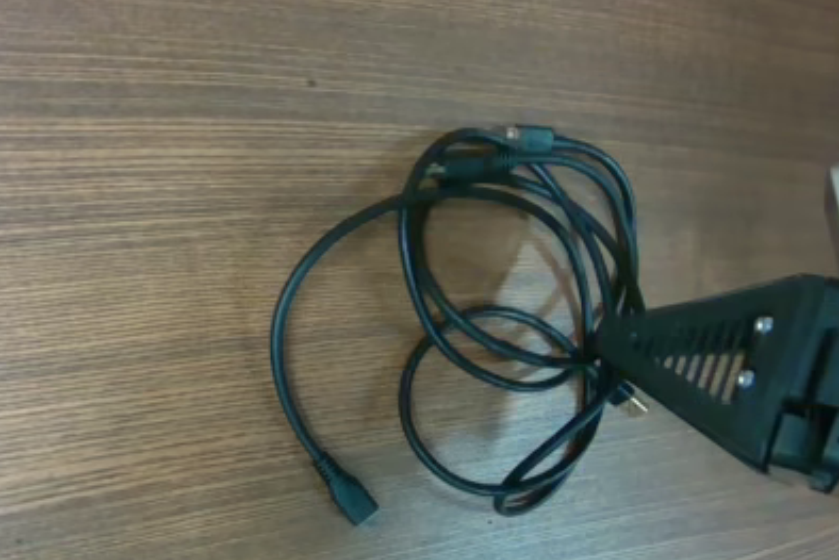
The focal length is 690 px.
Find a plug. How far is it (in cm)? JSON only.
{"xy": [350, 495], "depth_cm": 32.4}
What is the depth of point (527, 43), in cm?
36.2
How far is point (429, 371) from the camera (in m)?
0.348
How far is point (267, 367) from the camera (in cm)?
31.3
